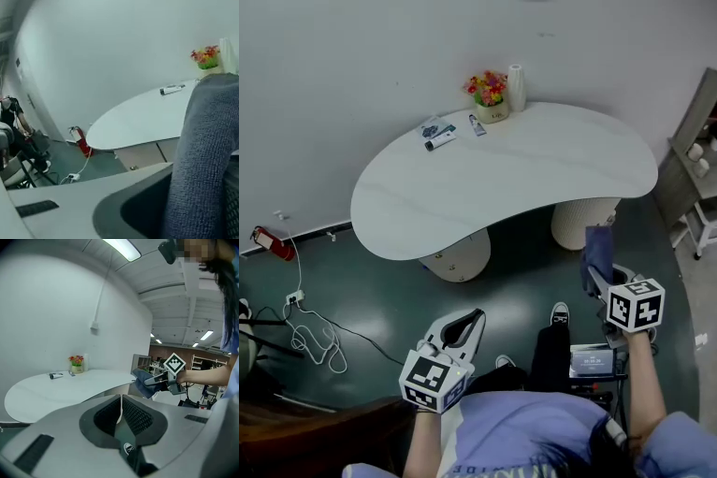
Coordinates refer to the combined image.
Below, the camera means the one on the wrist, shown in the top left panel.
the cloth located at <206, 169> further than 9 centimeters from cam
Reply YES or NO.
NO
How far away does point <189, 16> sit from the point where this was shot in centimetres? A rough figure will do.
61
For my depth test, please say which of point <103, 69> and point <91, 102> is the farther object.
point <91, 102>
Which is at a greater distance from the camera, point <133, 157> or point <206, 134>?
point <133, 157>
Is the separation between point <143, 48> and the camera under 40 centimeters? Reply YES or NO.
NO
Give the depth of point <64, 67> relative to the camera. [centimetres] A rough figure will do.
176
